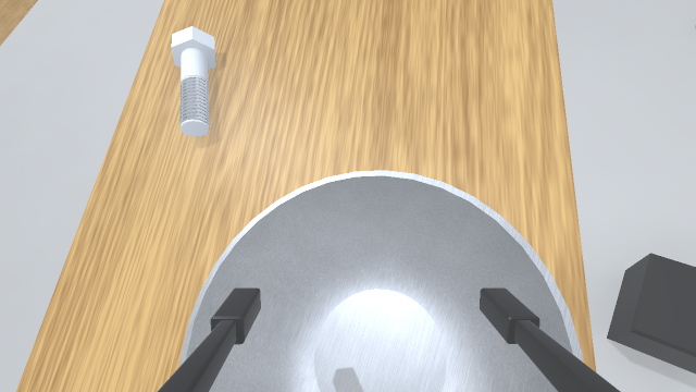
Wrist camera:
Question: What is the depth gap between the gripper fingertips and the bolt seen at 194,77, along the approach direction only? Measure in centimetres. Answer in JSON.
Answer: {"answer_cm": 16.4}

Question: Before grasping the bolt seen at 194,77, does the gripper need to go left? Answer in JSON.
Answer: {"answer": true}

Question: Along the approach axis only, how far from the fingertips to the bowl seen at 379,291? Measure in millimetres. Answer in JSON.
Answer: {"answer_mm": 66}

